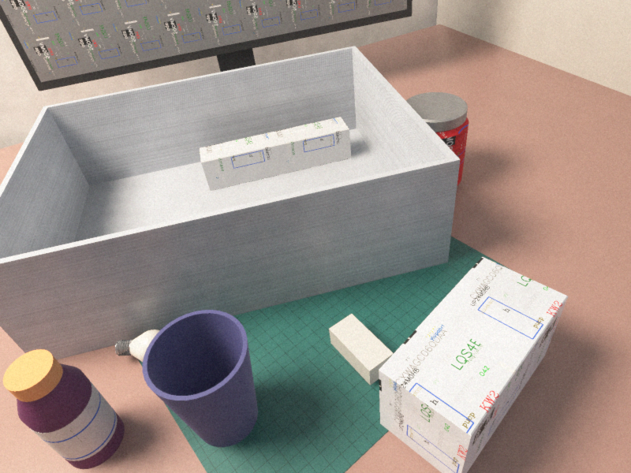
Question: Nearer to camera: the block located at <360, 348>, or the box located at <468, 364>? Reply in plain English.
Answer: Going with the box.

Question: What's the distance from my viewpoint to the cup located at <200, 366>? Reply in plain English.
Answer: Roughly 34.5 cm.

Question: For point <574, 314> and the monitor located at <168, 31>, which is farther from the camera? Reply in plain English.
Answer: The monitor located at <168, 31> is the more distant one.

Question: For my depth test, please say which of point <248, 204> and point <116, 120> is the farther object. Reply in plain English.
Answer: Point <116, 120> is deeper.

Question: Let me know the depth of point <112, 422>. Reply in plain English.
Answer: Roughly 33.7 cm from the viewpoint.

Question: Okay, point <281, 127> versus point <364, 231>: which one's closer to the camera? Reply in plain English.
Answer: It looks like point <364, 231> is nearer.

